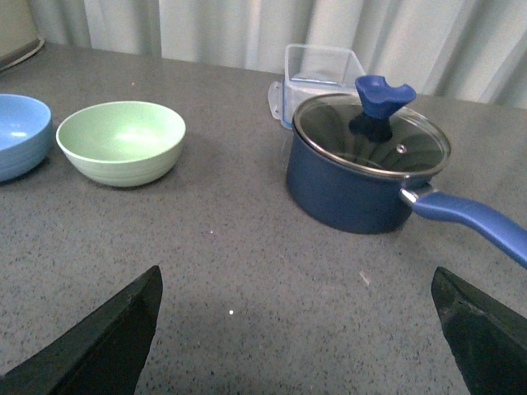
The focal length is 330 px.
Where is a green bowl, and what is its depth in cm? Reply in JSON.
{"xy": [120, 141], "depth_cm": 41.6}
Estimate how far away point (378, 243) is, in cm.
34.7
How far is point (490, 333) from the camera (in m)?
0.08
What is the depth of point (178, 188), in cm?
38.1
